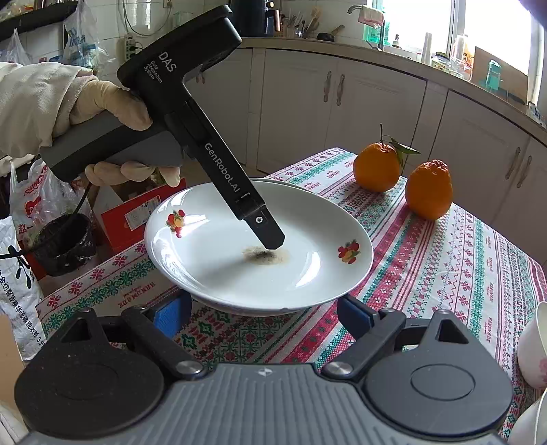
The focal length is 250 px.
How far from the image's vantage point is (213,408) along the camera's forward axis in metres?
0.042

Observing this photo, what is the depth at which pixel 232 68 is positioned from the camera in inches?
44.76

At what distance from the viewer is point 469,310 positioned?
21.4 centimetres

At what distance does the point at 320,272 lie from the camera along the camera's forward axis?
0.187 meters

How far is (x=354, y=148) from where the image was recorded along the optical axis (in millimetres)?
1008

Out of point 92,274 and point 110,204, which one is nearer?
point 92,274

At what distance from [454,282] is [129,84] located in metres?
0.381

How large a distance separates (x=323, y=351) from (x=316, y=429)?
160mm

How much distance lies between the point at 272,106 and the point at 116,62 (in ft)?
3.479

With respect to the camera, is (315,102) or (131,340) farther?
(315,102)

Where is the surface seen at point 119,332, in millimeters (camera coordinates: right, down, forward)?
(-54, 36, 78)

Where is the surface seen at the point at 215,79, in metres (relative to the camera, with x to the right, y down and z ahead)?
(-0.282, -0.890, 1.244)

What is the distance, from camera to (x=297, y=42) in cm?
86.7

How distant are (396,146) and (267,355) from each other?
1.135ft

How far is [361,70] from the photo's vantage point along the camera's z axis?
0.802m

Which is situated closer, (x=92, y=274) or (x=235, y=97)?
(x=92, y=274)

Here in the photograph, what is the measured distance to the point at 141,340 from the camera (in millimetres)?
67

